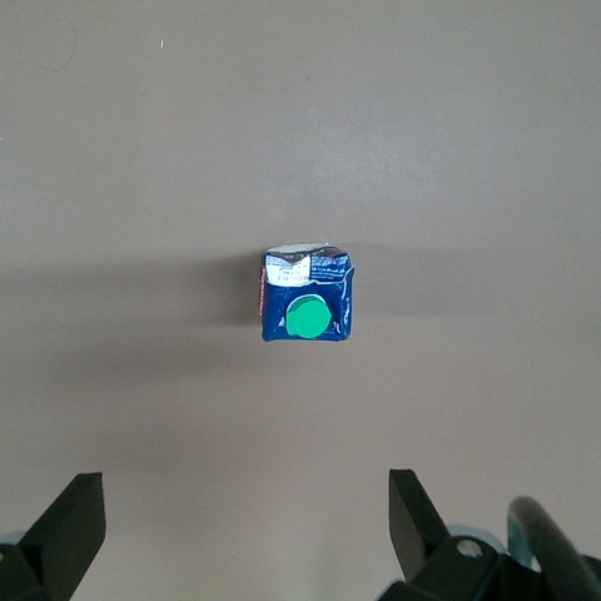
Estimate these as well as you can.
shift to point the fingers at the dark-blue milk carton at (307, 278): 0.034 meters to the right, 0.054 meters up.
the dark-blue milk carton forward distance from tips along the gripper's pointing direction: 0.206 meters.
